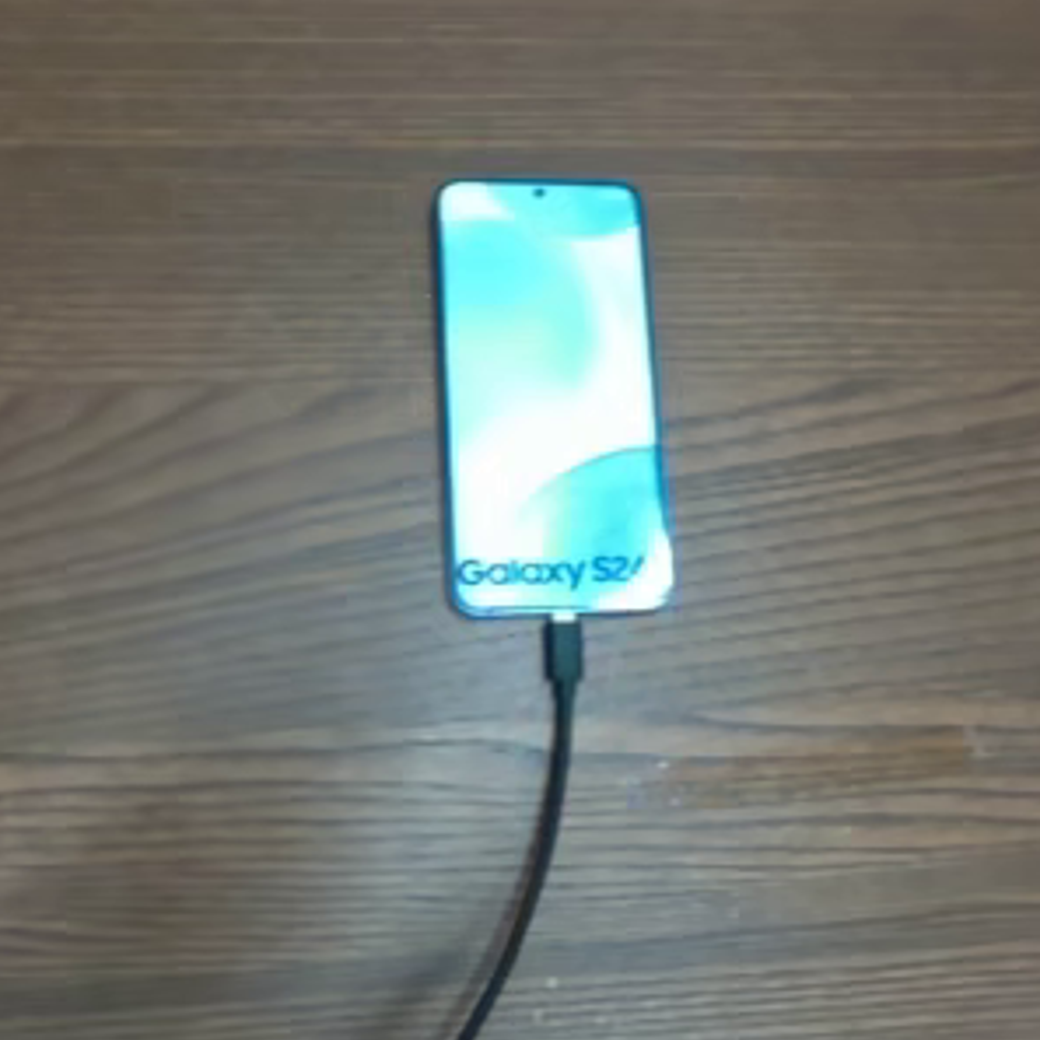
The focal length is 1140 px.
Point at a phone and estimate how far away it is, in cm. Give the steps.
Location: (558, 488)
Edge pixels: (544, 184), (562, 610)
Apparent size = √((562 - 544)² + (610 - 184)²) = 426 px
True size ≈ 15.6 cm
Distance from the camera = focal length · true size / apparent size = 1140 · 15.6 / 426 = 41.7 cm
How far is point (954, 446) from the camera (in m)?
0.424
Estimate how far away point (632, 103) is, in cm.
43.4
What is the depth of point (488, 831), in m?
0.373
